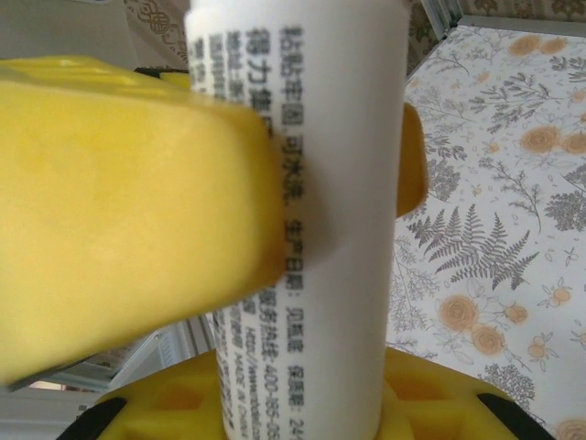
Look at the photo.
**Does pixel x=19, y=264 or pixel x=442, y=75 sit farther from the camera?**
pixel x=442, y=75

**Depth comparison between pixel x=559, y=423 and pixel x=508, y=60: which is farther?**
pixel x=508, y=60

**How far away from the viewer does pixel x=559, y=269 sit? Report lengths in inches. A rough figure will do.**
14

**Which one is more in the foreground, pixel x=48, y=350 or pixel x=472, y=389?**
pixel x=48, y=350

